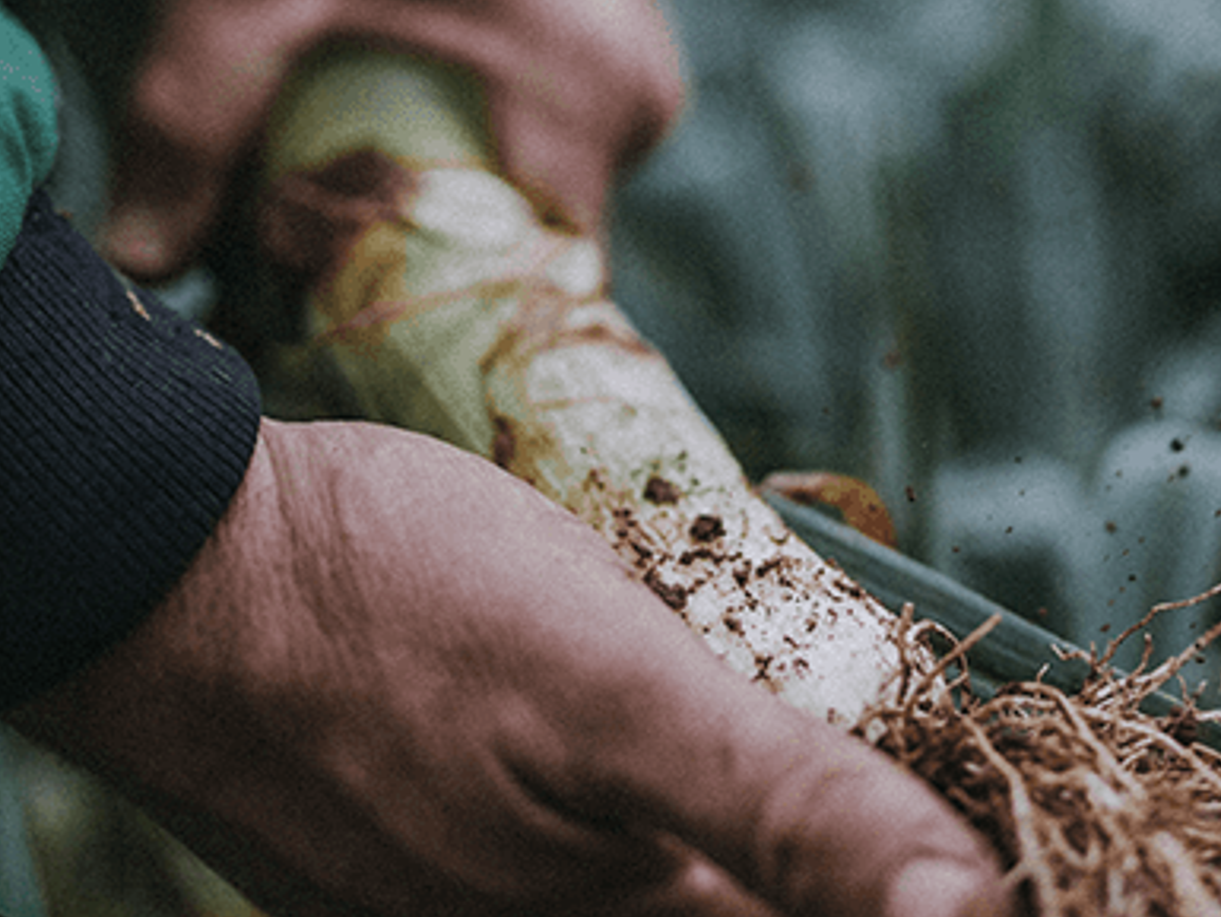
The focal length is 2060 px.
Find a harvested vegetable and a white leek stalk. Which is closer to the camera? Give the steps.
Harvested vegetable: at (1070, 788), depth ≈ 29.4 cm
White leek stalk: at (553, 379), depth ≈ 35.6 cm
Depths: 29.4 < 35.6
Closer: harvested vegetable
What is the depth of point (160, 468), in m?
0.286
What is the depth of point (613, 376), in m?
0.359
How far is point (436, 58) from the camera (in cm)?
45.1
